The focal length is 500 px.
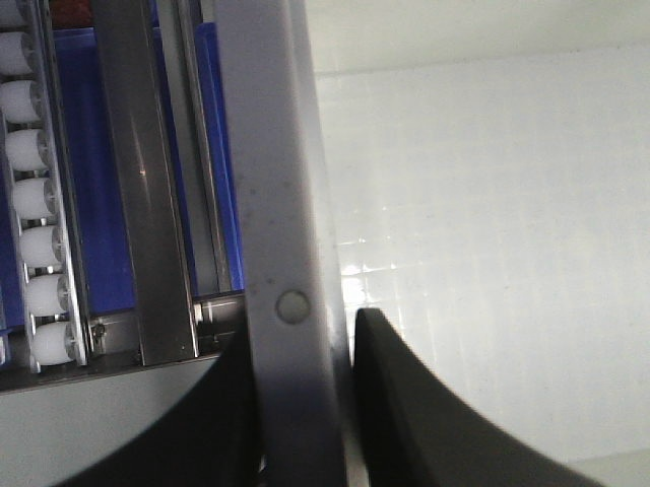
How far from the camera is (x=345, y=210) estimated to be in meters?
0.310

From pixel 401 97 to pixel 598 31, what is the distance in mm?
117

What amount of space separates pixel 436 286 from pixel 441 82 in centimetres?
12.8

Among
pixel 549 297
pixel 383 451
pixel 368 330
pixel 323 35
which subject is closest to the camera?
pixel 383 451

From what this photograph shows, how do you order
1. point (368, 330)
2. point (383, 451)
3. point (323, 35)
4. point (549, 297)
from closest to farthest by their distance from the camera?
point (383, 451)
point (368, 330)
point (323, 35)
point (549, 297)

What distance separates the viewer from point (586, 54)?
1.056 ft

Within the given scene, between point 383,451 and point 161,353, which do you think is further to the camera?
point 161,353

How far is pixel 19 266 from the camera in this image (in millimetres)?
364

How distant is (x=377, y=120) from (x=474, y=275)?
0.114m

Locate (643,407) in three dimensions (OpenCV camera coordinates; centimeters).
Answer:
(19.6, 11.2, 29.8)

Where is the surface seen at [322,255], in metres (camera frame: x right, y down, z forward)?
(0.002, 0.006, 0.087)

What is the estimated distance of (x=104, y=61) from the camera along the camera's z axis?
1.201ft

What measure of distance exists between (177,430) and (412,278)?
0.812ft

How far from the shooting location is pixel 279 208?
0.277ft

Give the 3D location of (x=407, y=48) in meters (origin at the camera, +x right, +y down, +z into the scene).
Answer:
(0.053, -0.097, 0.283)

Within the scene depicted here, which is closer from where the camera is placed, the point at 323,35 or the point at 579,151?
the point at 323,35

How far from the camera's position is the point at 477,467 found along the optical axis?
63 millimetres

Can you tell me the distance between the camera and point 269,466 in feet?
0.285

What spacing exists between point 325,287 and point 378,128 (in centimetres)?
24.1

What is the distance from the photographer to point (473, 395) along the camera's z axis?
11.97 inches

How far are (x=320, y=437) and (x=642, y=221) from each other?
12.13 inches

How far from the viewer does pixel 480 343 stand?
308 millimetres

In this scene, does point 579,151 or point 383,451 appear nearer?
point 383,451
